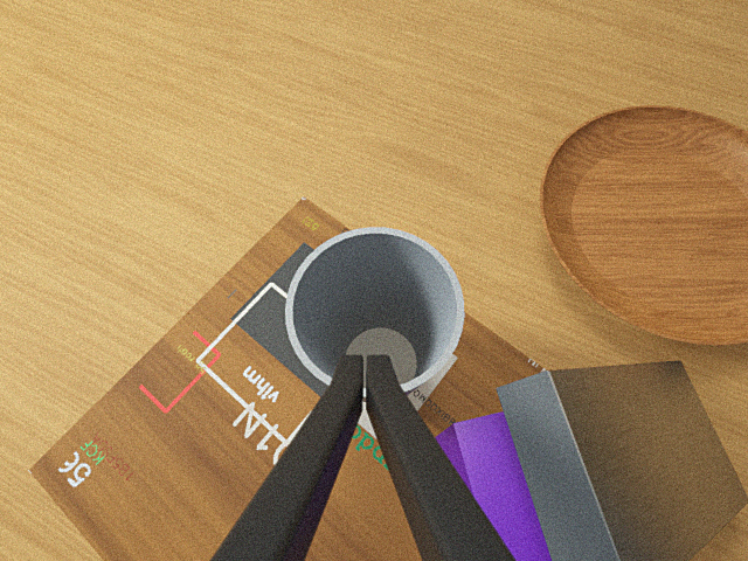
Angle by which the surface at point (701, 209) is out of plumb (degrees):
90
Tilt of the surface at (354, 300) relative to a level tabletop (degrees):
84
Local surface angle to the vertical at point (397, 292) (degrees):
6
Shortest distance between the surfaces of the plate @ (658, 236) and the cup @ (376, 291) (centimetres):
10.1
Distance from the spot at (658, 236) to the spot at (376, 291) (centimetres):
20.6
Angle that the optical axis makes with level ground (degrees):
67
